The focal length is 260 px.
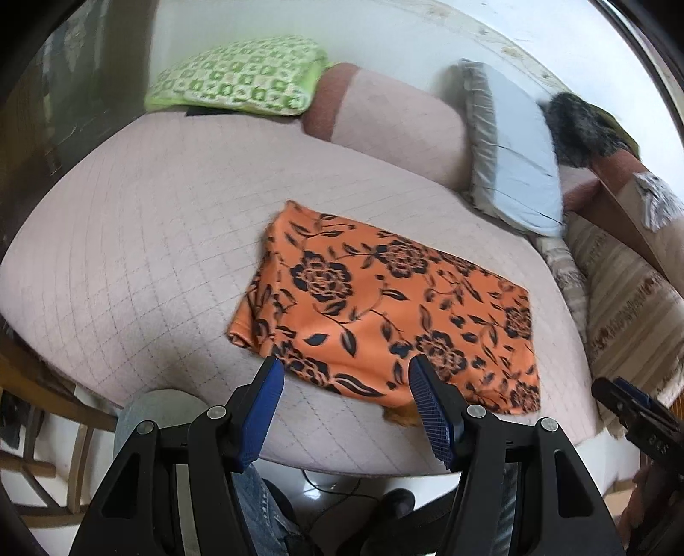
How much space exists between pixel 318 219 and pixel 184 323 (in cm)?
27.1

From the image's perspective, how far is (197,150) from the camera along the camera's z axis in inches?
20.37

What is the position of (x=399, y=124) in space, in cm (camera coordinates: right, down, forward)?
(15.5, -47.2, 63.4)

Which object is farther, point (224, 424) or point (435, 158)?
point (435, 158)

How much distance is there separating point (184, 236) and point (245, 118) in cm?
46.9

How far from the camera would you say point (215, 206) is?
44.2cm

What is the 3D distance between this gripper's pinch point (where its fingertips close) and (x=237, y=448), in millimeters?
75

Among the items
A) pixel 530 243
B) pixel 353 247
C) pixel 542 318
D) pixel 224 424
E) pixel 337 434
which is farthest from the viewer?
pixel 530 243

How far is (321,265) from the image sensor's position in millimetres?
378

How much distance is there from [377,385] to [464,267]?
0.973 ft

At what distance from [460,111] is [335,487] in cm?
117.2

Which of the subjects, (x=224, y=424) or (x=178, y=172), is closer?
(x=224, y=424)

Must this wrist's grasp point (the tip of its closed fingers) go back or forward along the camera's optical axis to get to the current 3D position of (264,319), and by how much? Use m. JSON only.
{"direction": "forward", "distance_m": 0.184}

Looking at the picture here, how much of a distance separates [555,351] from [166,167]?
1071 mm

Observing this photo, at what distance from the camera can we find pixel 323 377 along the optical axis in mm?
301

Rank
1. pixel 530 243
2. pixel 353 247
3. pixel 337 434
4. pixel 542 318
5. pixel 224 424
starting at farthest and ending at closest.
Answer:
1. pixel 530 243
2. pixel 542 318
3. pixel 353 247
4. pixel 337 434
5. pixel 224 424

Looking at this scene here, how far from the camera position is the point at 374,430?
0.323m

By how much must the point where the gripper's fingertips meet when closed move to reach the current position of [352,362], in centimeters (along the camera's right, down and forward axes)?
(1.0, 5.4, 18.7)

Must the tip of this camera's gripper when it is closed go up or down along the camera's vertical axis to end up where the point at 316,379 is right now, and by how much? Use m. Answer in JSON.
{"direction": "down", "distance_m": 0.070}

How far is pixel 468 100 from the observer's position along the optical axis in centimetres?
60.8

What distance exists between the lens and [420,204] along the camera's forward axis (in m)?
0.646

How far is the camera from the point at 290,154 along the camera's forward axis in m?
0.599

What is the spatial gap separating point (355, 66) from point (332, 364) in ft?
2.978

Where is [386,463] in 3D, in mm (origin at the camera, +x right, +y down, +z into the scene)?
(57, 240, 307)

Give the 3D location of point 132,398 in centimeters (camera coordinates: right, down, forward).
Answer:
(-28.0, 14.2, 24.1)

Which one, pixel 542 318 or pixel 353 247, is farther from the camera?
pixel 542 318

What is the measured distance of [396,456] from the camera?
0.314m
